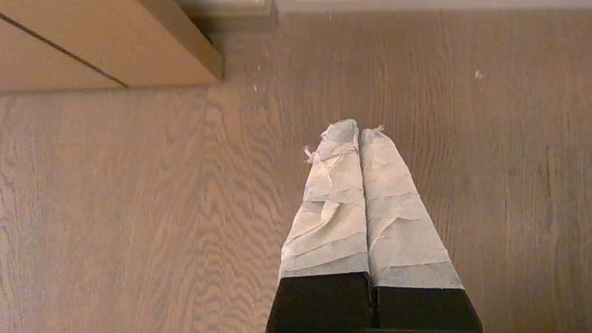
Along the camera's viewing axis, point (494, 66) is 65.7 cm out.
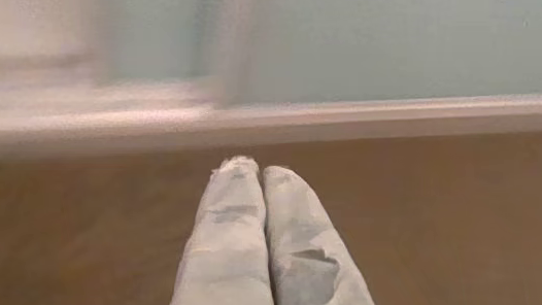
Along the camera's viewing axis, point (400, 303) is 93.3 cm out.
